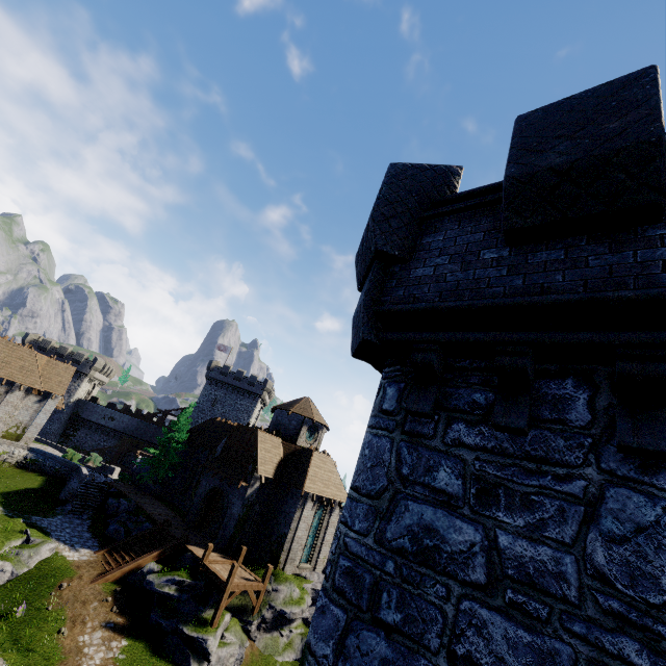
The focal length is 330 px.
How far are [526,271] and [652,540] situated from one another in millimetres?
2613

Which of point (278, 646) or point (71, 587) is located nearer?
point (71, 587)

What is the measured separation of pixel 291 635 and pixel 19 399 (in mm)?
31985

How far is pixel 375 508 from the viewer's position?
3920 millimetres

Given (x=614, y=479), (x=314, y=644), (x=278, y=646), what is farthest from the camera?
(x=278, y=646)

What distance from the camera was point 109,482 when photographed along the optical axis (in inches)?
1299

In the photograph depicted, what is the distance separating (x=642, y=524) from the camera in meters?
2.64

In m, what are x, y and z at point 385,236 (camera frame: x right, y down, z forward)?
(0.79, -1.45, 5.00)

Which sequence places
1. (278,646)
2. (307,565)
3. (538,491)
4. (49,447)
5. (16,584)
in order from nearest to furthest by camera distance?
(538,491) → (16,584) → (278,646) → (307,565) → (49,447)

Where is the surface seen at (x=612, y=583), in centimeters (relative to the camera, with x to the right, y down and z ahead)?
(216, 194, 258)

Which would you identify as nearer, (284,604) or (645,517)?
(645,517)

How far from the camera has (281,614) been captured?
71.5ft

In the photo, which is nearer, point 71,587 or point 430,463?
point 430,463

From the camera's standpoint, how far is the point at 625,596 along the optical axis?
2.51 meters

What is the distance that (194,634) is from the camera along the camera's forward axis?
18484 mm

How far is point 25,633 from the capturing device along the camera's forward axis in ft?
53.2

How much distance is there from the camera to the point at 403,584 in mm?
3377

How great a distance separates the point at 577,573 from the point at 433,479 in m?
1.36

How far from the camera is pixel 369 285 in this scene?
4.95 metres

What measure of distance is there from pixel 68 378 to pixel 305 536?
31.6m

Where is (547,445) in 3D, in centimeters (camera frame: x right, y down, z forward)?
(210, 110, 325)

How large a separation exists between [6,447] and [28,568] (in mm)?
18780

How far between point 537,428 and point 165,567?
25.6 m
